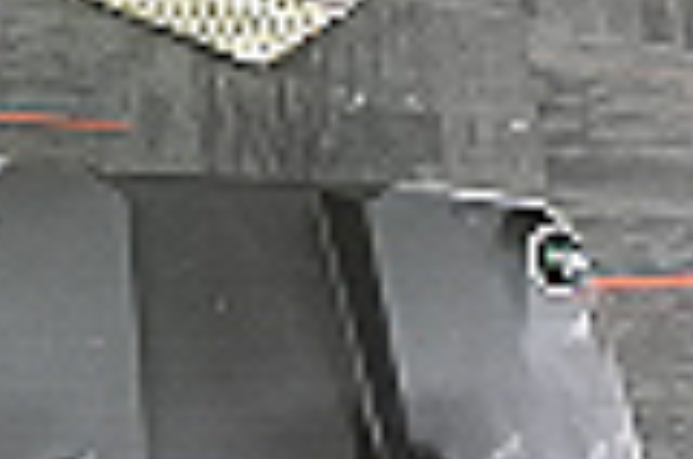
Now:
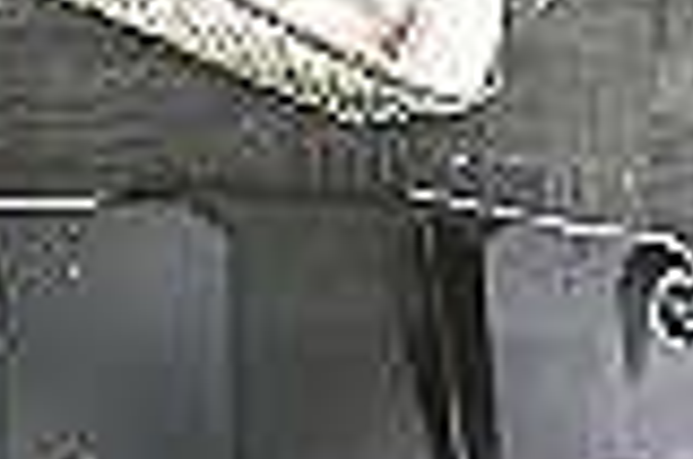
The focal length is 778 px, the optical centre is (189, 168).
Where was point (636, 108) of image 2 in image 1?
[515, 61]
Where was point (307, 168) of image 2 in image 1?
[217, 106]
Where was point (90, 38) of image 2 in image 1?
out of view
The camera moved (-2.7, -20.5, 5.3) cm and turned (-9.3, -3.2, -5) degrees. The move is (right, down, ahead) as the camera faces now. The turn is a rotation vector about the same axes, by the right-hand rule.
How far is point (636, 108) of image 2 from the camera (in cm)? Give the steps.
Same point in image 1: (515, 61)
Lens distortion: small
Corrected for the turn = (515, 61) rotated by (9.3, 3.2, 5) degrees = (594, -43)
Shift in y = -43 - 108 = -151 px
Pixels from centre = -43 - 168 = -211 px
Depth = (focal length · move down - pixels from centre · move ahead) / shift = (778 · (-20.5) - (-211) · 5.3) / (-151) = (-15949 - (-1118.3)) / (-151) = -14830.7 / (-151) = 98.2 cm
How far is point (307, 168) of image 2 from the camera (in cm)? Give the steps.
Same point in image 1: (217, 106)
Lens distortion: small
Corrected for the turn = (217, 106) rotated by (9.3, 3.2, 5) degrees = (273, -20)
Shift in y = -20 - 168 = -188 px
Pixels from centre = -20 - 168 = -188 px
Depth = (focal length · move down - pixels from centre · move ahead) / shift = (778 · (-20.5) - (-188) · 5.3) / (-188) = (-15949 - (-996.4)) / (-188) = -14952.6 / (-188) = 79.5 cm
